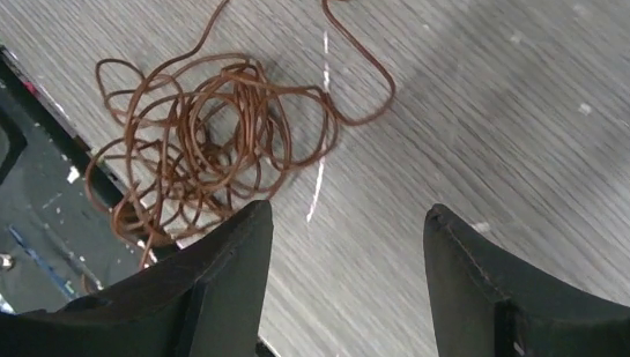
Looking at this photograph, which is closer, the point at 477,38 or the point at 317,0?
the point at 477,38

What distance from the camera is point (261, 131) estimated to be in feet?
0.710

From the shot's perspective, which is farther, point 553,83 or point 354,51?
point 354,51

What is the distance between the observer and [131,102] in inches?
9.50

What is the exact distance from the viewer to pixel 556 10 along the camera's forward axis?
0.164 meters

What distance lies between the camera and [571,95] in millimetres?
168

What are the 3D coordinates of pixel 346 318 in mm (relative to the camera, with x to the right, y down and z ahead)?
(14, 61, 223)

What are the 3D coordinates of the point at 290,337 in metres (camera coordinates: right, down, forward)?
(-0.010, 0.074, 0.237)

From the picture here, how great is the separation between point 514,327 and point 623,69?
0.136 meters

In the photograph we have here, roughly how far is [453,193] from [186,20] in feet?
0.457

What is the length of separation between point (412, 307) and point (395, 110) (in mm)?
83

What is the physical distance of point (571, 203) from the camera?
0.175 m

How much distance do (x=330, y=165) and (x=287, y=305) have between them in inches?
2.77

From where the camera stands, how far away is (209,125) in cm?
23.1

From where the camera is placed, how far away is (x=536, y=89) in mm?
172

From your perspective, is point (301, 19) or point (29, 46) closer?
point (301, 19)

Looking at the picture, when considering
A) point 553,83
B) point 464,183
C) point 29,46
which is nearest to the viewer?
point 553,83

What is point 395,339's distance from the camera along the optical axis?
0.215 m

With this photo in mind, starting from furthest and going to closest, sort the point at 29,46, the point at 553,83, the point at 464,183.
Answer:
the point at 29,46
the point at 464,183
the point at 553,83

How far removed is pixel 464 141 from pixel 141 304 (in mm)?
142

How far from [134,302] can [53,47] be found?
228 mm

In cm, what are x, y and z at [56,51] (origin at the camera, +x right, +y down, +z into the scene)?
(-13.1, -6.5, 26.1)

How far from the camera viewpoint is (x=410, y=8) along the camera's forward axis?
0.184 metres
